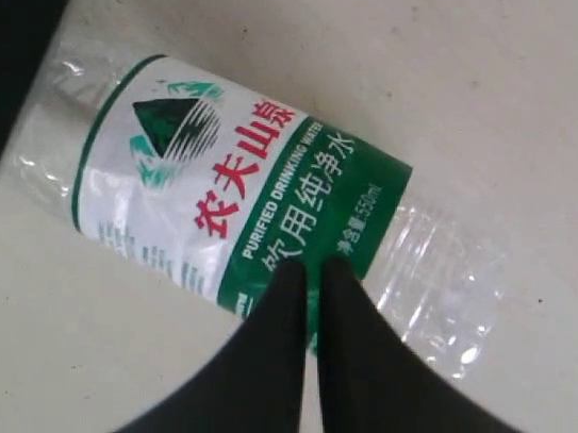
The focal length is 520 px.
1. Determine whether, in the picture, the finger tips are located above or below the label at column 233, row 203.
In the picture, the finger tips are below the label at column 233, row 203.
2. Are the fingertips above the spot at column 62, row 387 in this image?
Yes.
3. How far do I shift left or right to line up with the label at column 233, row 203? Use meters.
About 0.024m to the left.
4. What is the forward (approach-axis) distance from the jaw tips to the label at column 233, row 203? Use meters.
Approximately 0.047m.
